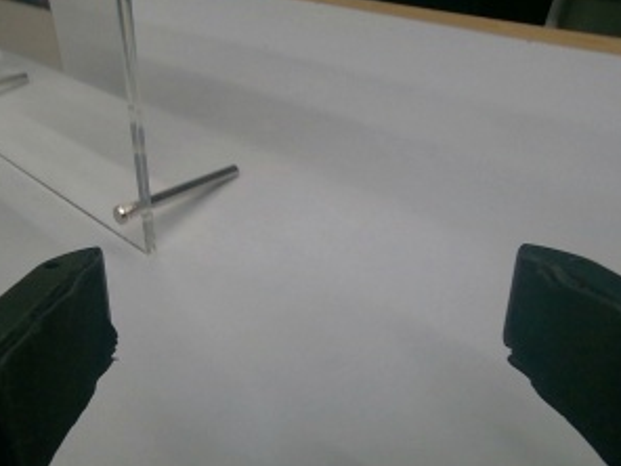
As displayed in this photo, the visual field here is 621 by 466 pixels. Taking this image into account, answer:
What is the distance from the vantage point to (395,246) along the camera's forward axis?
0.201 meters

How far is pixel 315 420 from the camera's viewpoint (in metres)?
0.143

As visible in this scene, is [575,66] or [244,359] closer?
[244,359]

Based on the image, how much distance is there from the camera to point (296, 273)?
0.188 meters

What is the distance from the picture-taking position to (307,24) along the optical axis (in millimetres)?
412

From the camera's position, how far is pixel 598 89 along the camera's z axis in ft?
1.023

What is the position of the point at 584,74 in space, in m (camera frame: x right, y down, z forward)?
(0.184, -0.108, 0.328)

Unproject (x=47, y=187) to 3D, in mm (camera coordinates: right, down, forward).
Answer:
(-140, -24, 230)

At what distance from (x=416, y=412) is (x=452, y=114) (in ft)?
0.651

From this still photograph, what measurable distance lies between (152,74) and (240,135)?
0.391ft

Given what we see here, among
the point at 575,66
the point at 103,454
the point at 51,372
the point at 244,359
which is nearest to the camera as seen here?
the point at 51,372

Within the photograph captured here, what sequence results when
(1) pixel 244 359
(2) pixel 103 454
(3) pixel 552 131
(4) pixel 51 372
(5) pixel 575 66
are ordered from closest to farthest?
(4) pixel 51 372 → (2) pixel 103 454 → (1) pixel 244 359 → (3) pixel 552 131 → (5) pixel 575 66

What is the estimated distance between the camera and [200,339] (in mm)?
164

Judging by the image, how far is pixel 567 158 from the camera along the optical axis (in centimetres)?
25.3

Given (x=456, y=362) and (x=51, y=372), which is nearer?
(x=51, y=372)

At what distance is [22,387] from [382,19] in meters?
0.431

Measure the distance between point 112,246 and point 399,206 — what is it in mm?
134

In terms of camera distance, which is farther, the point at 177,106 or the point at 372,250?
the point at 177,106

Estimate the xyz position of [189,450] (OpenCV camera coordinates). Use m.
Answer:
(-0.037, 0.066, 0.134)

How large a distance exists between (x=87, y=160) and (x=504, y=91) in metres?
0.264

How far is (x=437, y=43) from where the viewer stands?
37.3 cm

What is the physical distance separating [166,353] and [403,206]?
12.7cm

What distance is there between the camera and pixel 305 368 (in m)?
0.157
